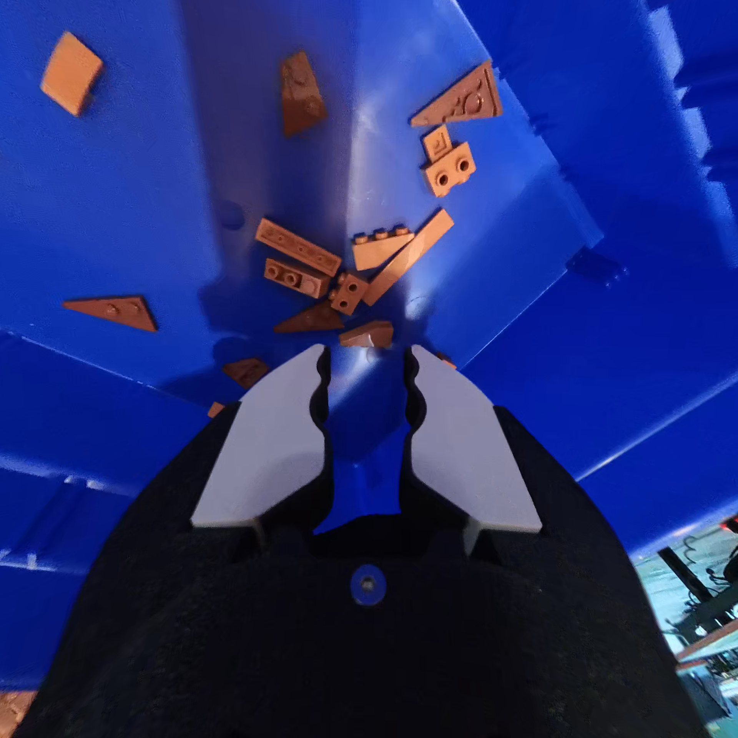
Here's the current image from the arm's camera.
> Who's closer to the camera, the surface at x=601, y=172 or the surface at x=673, y=640?
The surface at x=601, y=172.
> What is the distance between the camera and the surface at x=360, y=554? No need to be exact. Don't use digits.
Twelve centimetres.
> Let me check the distance from the surface at x=101, y=121 to the surface at x=520, y=436. No need to be exact. Don't use digits.
Fifteen centimetres.
> How distant is the surface at x=601, y=172 from the surface at x=360, y=554? No need to be exact. Don't use digits.
Sixteen centimetres.
> Is the surface at x=101, y=121 at a shallower depth than the surface at x=502, y=558? Answer yes or no.
No.
